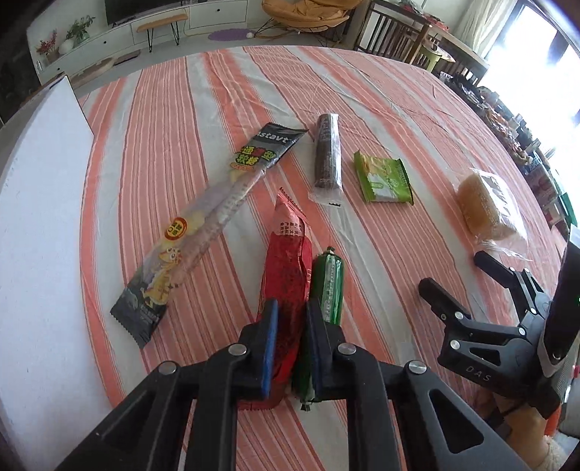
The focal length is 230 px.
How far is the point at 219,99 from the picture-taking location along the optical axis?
0.754ft

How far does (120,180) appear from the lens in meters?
0.166

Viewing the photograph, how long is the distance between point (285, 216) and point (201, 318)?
0.085m

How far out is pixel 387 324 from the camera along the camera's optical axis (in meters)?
0.151

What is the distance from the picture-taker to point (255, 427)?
0.108m

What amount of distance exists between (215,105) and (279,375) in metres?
0.268

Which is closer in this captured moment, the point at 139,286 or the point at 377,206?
the point at 139,286

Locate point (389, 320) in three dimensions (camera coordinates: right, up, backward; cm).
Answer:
(7.6, -6.3, -15.3)

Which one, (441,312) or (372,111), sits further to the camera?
(372,111)

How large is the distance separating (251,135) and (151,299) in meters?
0.171

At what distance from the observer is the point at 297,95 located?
25.3cm

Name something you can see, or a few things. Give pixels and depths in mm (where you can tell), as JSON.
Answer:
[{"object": "long clear-and-black stick pack", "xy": [209, 222]}, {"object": "red snack packet", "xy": [288, 267], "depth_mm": 123}, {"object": "wrapped cake", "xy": [487, 203]}, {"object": "green cracker packet", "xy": [383, 177], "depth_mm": 199}, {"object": "white board", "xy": [38, 199]}, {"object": "green sausage stick", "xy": [327, 285], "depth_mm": 130}]

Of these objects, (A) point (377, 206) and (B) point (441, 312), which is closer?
(B) point (441, 312)

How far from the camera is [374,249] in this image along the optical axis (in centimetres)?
17.6

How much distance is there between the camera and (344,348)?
75mm

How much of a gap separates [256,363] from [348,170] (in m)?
0.188

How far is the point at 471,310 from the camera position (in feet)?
0.548

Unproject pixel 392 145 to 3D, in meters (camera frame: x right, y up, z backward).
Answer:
(0.122, 0.110, -0.241)
